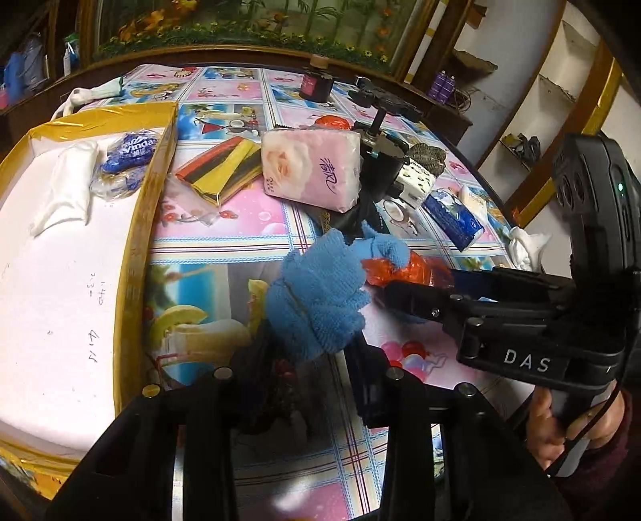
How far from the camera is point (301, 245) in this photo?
18.3 centimetres

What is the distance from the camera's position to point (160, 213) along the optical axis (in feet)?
0.544

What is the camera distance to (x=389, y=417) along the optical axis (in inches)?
2.68

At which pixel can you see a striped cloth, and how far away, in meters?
(224, 164), 0.192 meters

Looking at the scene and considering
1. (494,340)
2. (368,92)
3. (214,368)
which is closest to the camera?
(494,340)

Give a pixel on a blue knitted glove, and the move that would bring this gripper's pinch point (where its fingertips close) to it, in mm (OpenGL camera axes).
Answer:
[321,297], offset (6, 21, 27)

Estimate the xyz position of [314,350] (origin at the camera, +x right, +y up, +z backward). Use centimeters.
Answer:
(0.2, -3.7, -10.1)

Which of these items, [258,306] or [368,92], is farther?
[368,92]

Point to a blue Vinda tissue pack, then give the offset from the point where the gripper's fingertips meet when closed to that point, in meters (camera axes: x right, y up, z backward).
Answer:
[128, 152], offset (-0.152, 0.128, -0.023)

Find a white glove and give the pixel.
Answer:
(64, 184)

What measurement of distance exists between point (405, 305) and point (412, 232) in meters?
0.120

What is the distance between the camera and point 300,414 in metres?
0.116

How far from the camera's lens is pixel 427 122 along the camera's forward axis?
0.526 meters

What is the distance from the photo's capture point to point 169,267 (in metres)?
0.144

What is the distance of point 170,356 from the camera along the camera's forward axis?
11.5cm

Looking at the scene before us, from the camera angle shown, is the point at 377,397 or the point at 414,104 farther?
the point at 414,104

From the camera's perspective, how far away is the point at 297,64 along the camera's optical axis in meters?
0.964

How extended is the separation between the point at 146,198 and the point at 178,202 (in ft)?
0.154

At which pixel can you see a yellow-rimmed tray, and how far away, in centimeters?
[140,225], 12.2 centimeters

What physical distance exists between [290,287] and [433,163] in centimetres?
29.2

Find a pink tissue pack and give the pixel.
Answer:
(313, 168)

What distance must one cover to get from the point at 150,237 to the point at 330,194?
5.27 inches

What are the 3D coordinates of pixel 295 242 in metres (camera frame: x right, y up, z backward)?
(-0.010, 0.016, -0.183)
